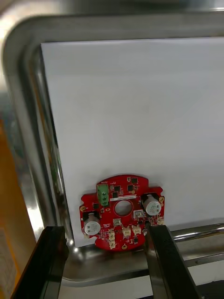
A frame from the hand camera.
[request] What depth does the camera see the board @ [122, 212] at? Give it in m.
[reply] About 0.196 m from the camera.
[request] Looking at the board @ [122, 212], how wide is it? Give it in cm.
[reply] Approximately 9.2 cm.
